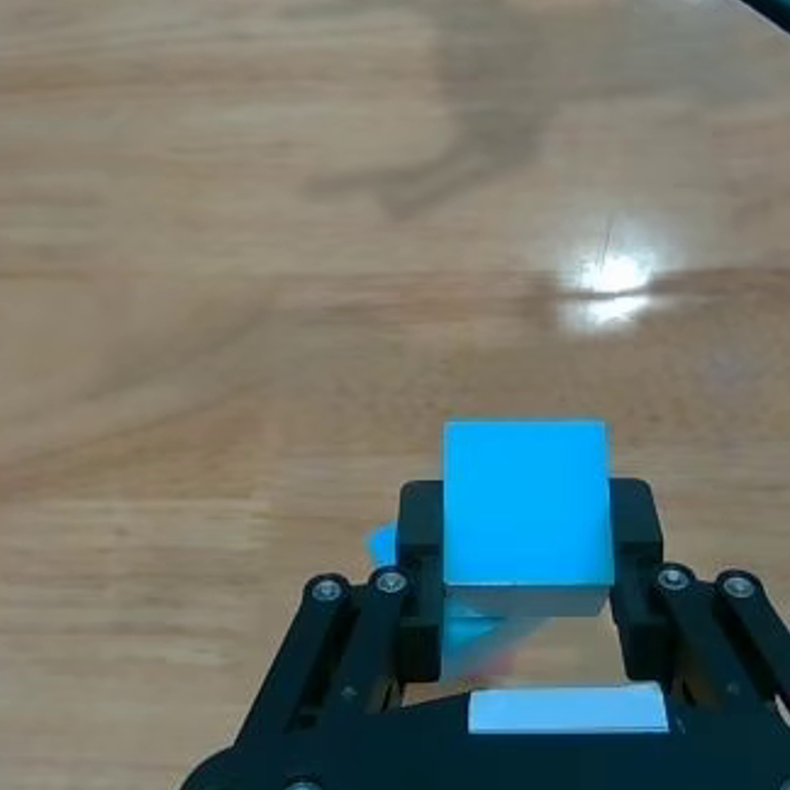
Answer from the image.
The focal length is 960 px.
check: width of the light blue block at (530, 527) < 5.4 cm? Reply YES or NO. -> YES
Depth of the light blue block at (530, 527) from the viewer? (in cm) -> 16.4 cm
